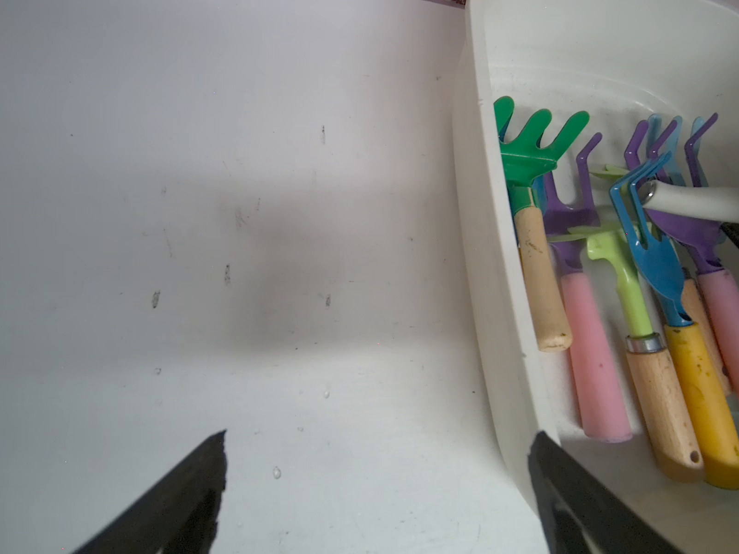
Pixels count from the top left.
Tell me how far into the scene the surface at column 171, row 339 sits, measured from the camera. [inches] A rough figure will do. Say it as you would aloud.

seven inches

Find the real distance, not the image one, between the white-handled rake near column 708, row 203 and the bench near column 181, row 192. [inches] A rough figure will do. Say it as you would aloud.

fourteen inches

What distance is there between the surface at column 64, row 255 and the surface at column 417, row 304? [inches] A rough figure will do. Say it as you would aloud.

eight inches

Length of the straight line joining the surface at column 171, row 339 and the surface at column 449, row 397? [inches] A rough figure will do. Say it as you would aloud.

seven inches

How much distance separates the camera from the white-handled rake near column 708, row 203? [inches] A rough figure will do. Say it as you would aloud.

eight inches

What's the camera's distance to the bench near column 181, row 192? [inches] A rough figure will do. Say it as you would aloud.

eight inches

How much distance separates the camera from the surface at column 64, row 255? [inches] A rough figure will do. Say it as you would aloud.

seven inches

